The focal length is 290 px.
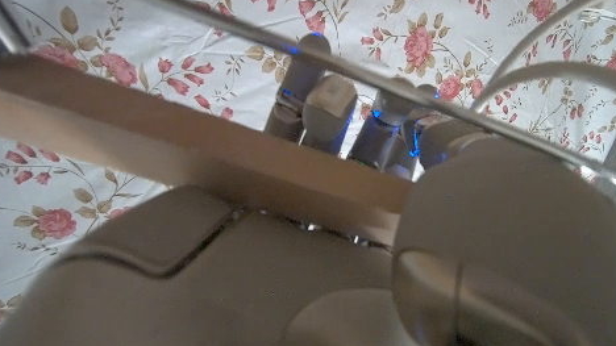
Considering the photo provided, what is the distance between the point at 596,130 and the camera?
2.310ft

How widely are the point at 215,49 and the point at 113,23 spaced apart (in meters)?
0.115

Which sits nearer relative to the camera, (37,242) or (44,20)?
(44,20)

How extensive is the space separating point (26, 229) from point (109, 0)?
338 millimetres

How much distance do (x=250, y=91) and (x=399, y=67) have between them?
0.253 m

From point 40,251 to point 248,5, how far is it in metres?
0.470

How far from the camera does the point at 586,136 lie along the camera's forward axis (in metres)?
0.701

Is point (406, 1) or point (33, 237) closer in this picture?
point (406, 1)

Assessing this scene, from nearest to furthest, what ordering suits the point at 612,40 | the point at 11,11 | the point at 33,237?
the point at 11,11, the point at 33,237, the point at 612,40

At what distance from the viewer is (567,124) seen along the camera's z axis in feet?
2.178

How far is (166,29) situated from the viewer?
0.403 metres

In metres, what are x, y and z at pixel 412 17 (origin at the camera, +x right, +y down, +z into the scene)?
(0.174, -0.237, 0.459)

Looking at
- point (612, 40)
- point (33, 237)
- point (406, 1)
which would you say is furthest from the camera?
point (612, 40)

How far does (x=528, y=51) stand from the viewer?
1.781ft

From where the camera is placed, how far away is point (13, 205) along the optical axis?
469mm

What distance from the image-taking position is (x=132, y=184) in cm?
49.0

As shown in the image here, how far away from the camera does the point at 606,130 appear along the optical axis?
0.712 metres

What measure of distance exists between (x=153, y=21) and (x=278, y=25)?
15.7 centimetres

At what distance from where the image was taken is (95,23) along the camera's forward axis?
0.386 meters

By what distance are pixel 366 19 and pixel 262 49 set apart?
16.7 centimetres

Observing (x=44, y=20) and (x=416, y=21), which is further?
(x=416, y=21)

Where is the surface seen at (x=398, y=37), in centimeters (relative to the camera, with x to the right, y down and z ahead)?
(15.2, -20.9, 46.7)

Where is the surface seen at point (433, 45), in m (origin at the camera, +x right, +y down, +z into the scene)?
(0.223, -0.208, 0.487)
